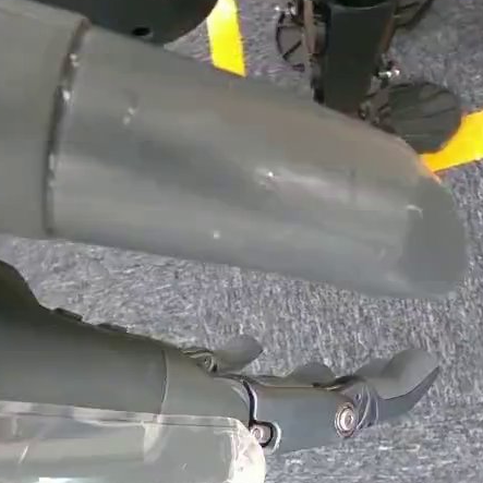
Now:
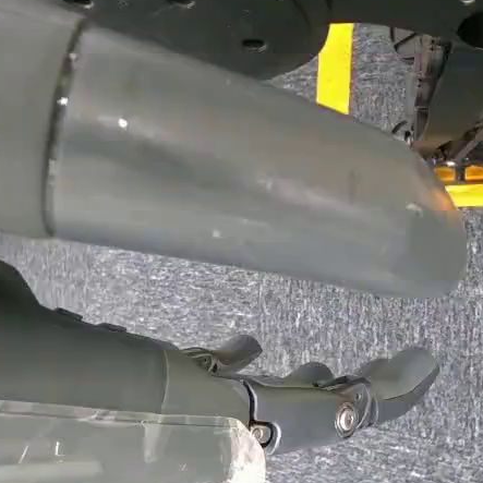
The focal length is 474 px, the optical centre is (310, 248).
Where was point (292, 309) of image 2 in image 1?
[234, 321]
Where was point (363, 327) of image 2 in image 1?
[306, 321]
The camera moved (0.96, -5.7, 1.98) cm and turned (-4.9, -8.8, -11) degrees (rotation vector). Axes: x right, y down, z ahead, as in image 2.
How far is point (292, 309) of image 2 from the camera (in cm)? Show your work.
In image 1: (234, 321)
Lens distortion: small
Corrected for the turn = (234, 321) rotated by (4.9, 8.8, 11) degrees = (299, 271)
Parallax in y = 271 - 309 = -38 px
Pixels from centre = 271 - 248 = 23 px
Depth = (focal length × move down - pixels from centre × move ahead) / parallax = (474 × (-5.7) - 23 × 1.98) / (-38) = (-2701.8 - 45.54) / (-38) = -2747.34 / (-38) = 72.3 cm
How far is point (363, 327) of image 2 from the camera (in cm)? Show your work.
In image 1: (306, 321)
Lens distortion: small
Corrected for the turn = (306, 321) rotated by (4.9, 8.8, 11) degrees = (369, 285)
Parallax in y = 285 - 327 = -42 px
Pixels from centre = 285 - 248 = 37 px
Depth = (focal length × move down - pixels from centre × move ahead) / parallax = (474 × (-5.7) - 37 × 1.98) / (-42) = (-2701.8 - 73.26) / (-42) = -2775.06 / (-42) = 66.1 cm
